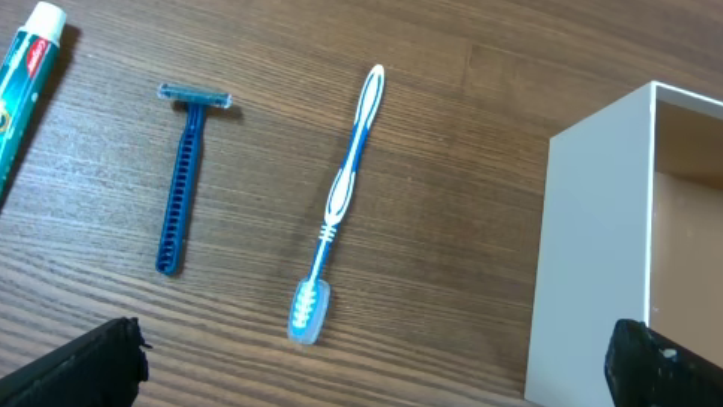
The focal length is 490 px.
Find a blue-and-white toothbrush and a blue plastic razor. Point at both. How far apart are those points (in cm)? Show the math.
Blue-and-white toothbrush: pixel (311, 298), depth ≈ 27.6 cm
Blue plastic razor: pixel (199, 98), depth ≈ 29.5 cm
Offset in the image plane ≈ 13.7 cm
Depth offset = 29.5 − 27.6 = 1.9 cm
Distance = √(offset in the image plane² + depth offset²) = √(13.7² + 1.9²) = 13.8 cm
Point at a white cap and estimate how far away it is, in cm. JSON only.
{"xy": [45, 20], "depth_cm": 28.4}
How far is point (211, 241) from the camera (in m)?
0.292
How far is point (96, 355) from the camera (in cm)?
8.0
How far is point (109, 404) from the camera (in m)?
0.085
